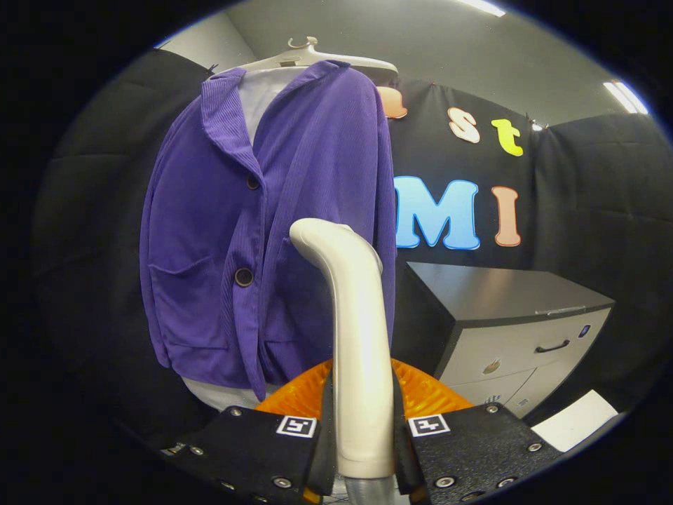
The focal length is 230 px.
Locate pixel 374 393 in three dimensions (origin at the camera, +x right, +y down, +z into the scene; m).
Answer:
(0.015, 0.074, 0.085)

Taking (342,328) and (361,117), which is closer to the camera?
(342,328)

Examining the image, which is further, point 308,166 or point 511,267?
point 511,267

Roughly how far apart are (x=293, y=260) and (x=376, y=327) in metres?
0.17

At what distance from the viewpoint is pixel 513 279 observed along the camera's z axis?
0.42 metres

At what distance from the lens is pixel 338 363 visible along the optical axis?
0.10 metres

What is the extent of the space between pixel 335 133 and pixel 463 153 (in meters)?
0.80

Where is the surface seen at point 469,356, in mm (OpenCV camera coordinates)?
(197, 181, 271)

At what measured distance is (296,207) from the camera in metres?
0.26

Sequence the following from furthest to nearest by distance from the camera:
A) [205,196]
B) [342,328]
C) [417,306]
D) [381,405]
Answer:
[417,306] > [205,196] > [342,328] > [381,405]

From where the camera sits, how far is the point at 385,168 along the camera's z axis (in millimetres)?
287

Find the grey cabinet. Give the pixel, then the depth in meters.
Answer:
(509, 316), 0.253 meters

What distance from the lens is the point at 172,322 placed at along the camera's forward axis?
0.26 m

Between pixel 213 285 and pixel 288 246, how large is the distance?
118mm

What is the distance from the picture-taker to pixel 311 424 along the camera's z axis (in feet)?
0.20

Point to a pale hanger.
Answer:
[311,56]

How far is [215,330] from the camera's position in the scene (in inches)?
10.33

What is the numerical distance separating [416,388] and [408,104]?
1.11 meters

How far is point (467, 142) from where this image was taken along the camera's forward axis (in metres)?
0.77
